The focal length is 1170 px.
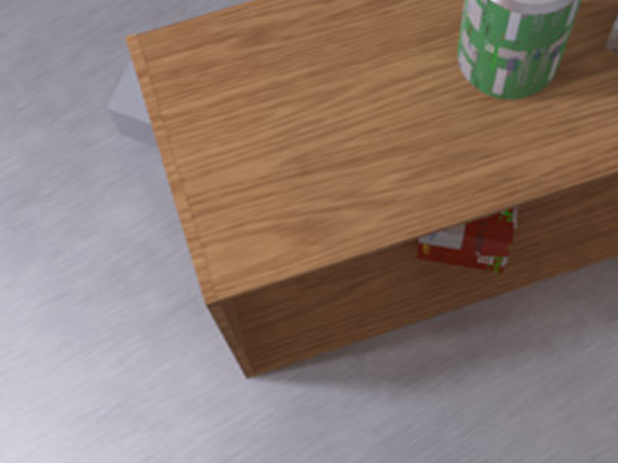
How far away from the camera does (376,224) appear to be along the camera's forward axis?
0.721 metres

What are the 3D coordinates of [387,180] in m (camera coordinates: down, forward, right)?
(-0.032, 0.729, 0.049)

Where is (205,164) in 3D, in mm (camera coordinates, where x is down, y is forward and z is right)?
(-42, 739, -65)

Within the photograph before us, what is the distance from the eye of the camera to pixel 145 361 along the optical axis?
0.953 m

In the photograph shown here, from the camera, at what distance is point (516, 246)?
958 millimetres

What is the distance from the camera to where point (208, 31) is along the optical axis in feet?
2.517

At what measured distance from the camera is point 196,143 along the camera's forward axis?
29.27 inches

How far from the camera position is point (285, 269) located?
2.347 ft

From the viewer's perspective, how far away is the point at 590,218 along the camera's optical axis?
0.962m

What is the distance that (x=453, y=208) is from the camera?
0.722m

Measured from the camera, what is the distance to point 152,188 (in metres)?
0.998
